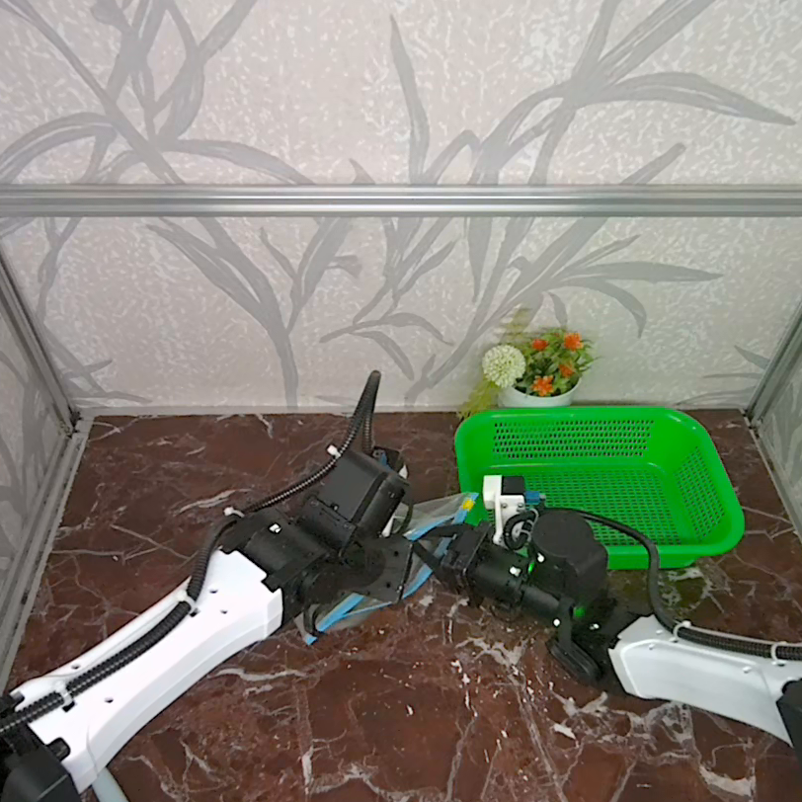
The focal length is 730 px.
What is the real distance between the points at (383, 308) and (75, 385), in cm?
53.7
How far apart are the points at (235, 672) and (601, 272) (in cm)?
76.7
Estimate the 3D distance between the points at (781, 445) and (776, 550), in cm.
25.4
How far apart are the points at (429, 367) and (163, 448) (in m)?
0.456
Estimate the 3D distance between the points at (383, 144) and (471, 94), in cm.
12.3
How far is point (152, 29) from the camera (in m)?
0.824
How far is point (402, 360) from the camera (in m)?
1.200
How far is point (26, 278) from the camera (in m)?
1.062
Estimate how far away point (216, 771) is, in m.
0.858
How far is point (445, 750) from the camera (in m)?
0.877
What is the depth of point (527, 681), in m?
0.925
